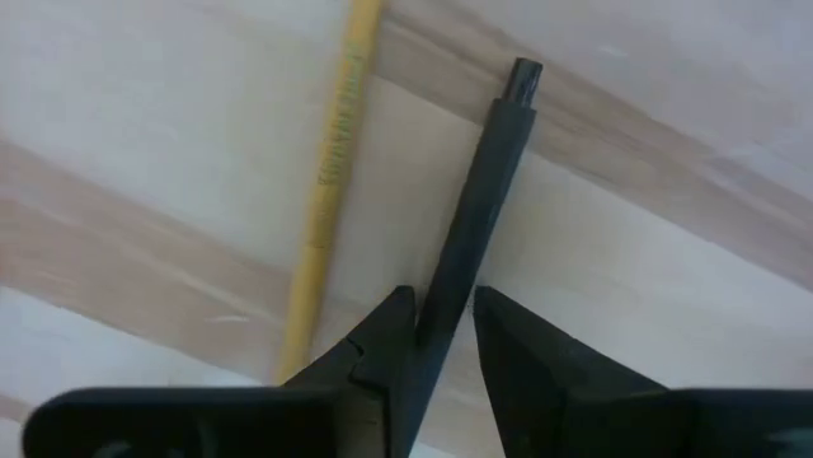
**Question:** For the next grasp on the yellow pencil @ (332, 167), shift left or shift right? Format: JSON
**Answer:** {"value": "left"}

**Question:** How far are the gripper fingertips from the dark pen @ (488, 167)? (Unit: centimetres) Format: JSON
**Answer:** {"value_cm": 3.7}

